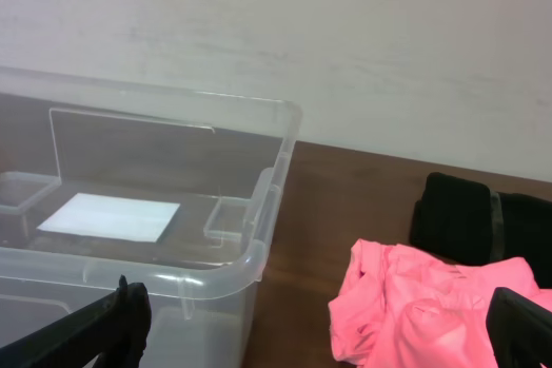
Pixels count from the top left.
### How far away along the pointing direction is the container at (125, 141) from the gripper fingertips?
Roughly 30.3cm.

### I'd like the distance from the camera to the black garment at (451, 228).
Roughly 38.2cm.

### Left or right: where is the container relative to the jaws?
Left.

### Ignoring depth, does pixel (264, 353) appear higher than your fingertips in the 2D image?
No.

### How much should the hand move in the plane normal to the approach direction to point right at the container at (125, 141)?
Left: 22.3cm and down: 4.2cm.

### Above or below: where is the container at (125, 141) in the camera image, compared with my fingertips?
Above.

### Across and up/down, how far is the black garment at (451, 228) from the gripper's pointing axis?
Right: 14.7cm and down: 12.8cm.

